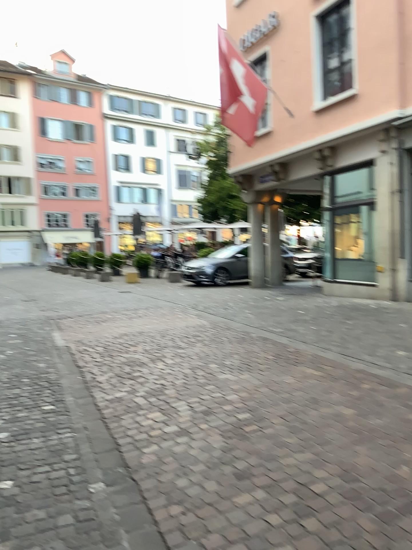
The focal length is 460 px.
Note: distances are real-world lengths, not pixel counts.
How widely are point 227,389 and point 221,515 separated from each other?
1.93 m

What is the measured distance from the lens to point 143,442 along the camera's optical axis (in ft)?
10.3

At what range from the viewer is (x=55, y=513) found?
233 centimetres

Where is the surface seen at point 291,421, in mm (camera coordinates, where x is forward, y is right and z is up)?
(3301, 627, -1099)

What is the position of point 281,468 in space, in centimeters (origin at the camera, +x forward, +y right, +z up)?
(262, 44, -114)

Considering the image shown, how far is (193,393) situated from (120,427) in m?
0.84

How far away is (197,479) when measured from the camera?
2584 mm

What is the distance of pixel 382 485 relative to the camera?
93.6 inches

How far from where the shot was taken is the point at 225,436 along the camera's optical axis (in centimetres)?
313

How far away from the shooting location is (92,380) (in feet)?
15.5

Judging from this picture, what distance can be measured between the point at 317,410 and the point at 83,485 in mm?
1787

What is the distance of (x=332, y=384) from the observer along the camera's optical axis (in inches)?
162

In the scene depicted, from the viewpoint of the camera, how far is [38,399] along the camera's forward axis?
13.8 ft

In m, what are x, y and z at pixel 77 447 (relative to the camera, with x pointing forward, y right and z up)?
(3.15, -0.88, -1.22)

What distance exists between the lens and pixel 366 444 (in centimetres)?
286
